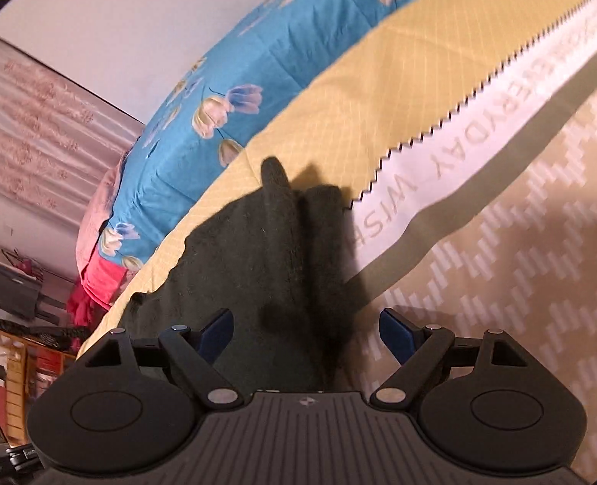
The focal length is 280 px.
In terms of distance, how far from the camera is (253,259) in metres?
0.225

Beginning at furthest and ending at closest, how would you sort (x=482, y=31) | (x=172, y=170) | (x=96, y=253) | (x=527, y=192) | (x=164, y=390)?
(x=96, y=253) > (x=172, y=170) > (x=482, y=31) > (x=527, y=192) > (x=164, y=390)

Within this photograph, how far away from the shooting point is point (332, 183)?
23.0 centimetres

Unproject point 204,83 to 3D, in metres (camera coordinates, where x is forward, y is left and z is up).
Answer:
(0.798, 0.310, 0.519)

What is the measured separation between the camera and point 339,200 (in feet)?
0.684

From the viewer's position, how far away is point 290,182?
26.2 cm

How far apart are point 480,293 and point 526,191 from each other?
6.8 cm

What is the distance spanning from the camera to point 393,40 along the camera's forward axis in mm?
246

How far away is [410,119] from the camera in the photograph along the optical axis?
0.199m

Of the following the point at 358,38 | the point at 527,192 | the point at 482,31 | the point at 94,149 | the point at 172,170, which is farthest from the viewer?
the point at 94,149

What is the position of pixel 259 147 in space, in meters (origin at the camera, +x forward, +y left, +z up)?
(0.332, 0.048, 0.115)

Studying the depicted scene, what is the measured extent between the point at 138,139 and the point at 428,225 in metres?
1.529

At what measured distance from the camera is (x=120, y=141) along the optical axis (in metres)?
1.305

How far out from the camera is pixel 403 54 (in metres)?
0.228

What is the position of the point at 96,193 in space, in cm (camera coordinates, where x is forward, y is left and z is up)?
(110.7, 96.6, 23.5)

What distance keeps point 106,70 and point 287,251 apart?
4.820ft

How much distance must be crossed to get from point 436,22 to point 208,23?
4.075 feet

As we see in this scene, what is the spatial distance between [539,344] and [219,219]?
283mm

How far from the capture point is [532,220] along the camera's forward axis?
0.395ft

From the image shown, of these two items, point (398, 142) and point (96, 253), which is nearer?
point (398, 142)

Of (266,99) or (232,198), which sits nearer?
(232,198)

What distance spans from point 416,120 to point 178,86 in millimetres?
1333

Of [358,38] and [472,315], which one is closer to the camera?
[472,315]
